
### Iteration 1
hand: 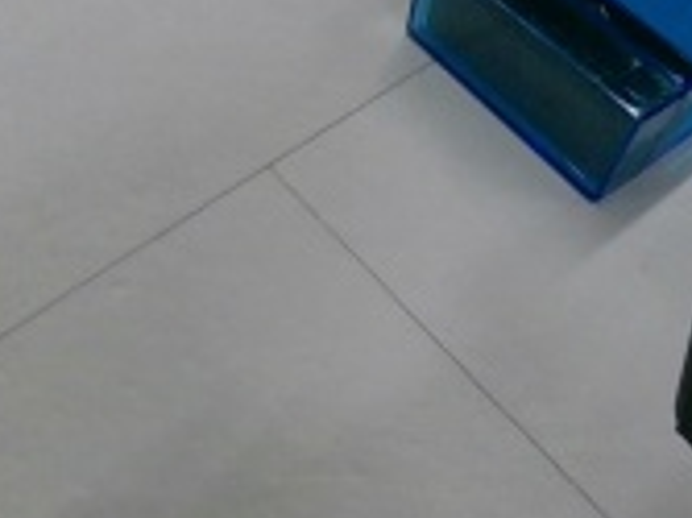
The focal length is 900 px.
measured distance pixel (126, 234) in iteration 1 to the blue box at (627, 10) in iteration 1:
91 mm

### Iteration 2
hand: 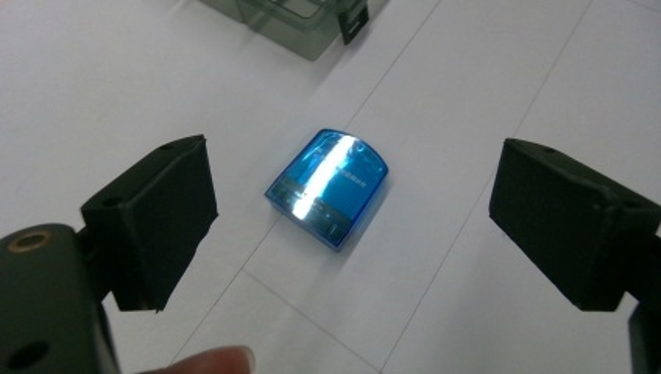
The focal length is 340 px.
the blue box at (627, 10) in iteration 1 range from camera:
157 mm
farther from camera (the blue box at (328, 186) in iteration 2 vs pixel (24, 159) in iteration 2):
pixel (24, 159) in iteration 2
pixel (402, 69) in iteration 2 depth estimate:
234 mm
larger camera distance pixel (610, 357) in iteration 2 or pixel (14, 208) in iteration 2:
pixel (14, 208) in iteration 2
